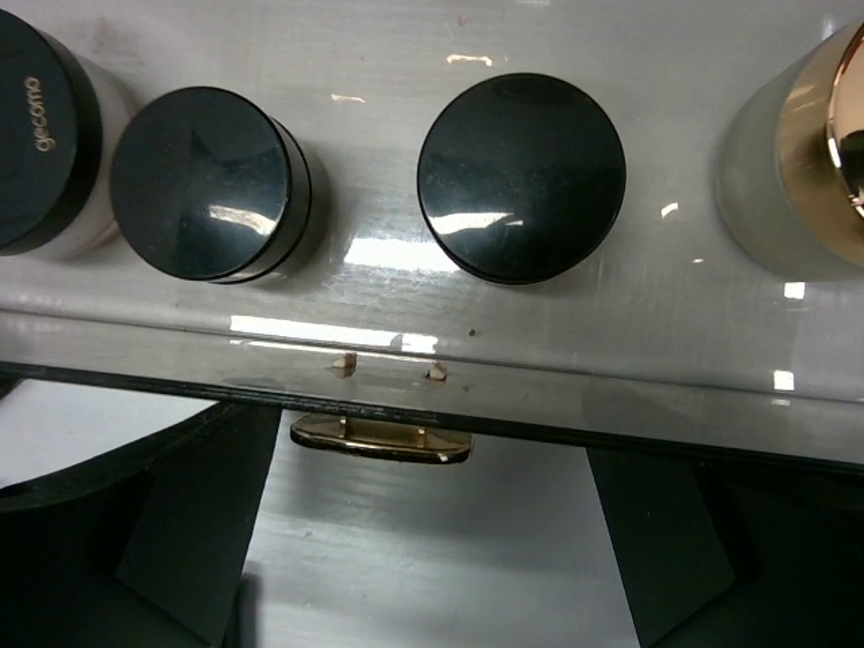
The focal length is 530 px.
Splitting the image with a vertical line between the gold drawer handle and the jar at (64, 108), is the jar in the right or left part?
left
Would the jar be left of centre in a horizontally flipped copy of this image?
no
If you index the photo as a matrix with rows counted from the top, does the jar sit in a later row than the gold drawer handle?
no
